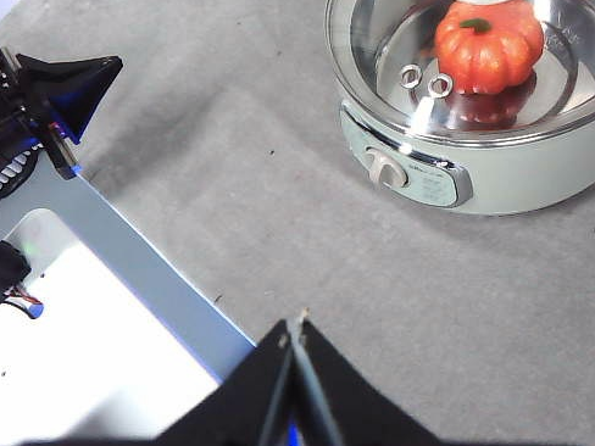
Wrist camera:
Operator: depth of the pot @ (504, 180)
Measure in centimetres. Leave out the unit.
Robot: 38.5
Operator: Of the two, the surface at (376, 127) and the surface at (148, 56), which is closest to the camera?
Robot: surface at (376, 127)
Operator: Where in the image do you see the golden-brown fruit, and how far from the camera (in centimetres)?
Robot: not found
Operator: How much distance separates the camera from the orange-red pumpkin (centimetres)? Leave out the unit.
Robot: 41.2
